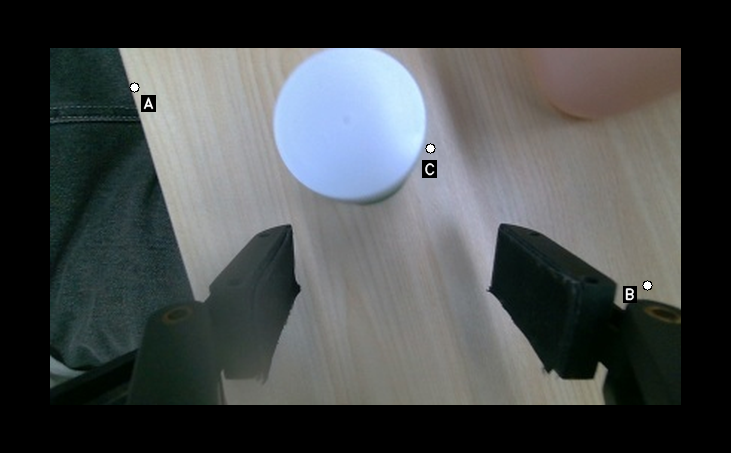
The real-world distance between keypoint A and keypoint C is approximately 0.13 m.
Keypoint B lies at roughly 0.13 m from the camera.
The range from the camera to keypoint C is 0.14 m.
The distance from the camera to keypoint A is 0.14 m.
